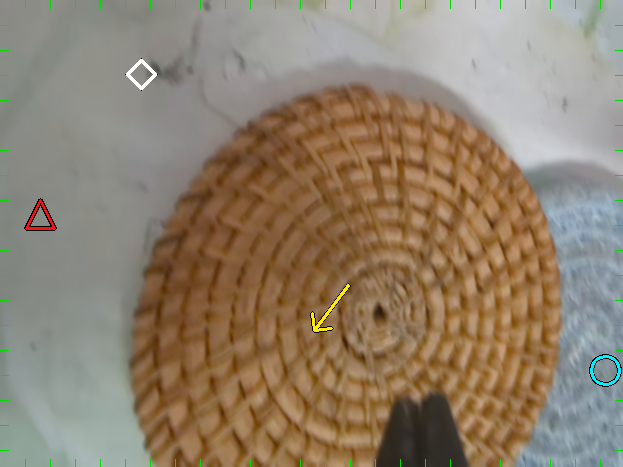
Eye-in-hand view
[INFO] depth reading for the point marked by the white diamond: 11.8 cm.
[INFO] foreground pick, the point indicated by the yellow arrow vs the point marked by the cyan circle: The point indicated by the yellow arrow.
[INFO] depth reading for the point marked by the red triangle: 11.8 cm.
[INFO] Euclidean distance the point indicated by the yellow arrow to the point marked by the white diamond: 6.7 cm.
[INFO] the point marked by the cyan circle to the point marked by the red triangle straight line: 15.9 cm.
